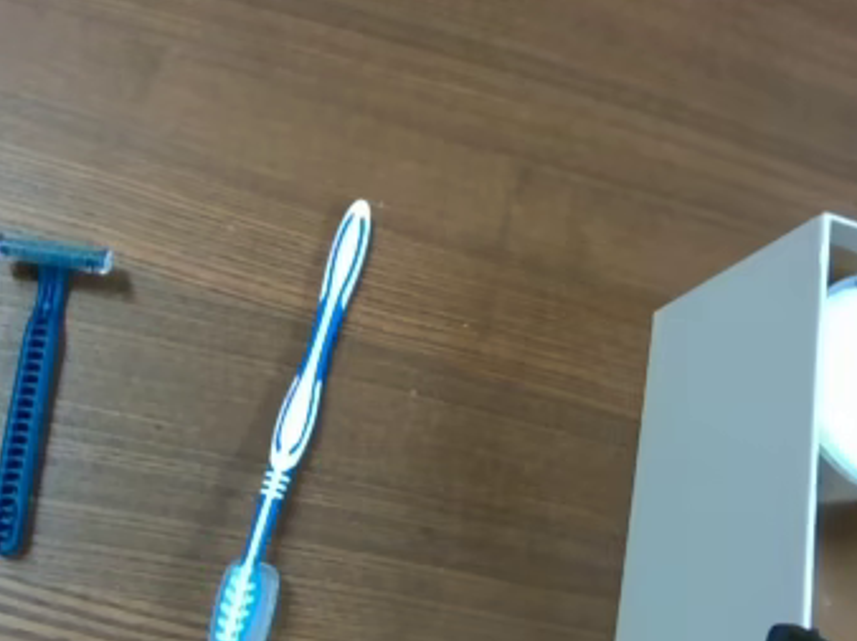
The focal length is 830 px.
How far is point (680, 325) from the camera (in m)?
0.34
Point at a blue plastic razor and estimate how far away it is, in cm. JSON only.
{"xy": [62, 259], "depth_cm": 29.8}
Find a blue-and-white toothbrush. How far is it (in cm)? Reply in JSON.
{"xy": [247, 596], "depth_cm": 27.7}
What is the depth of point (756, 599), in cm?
24.8
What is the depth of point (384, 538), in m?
0.31
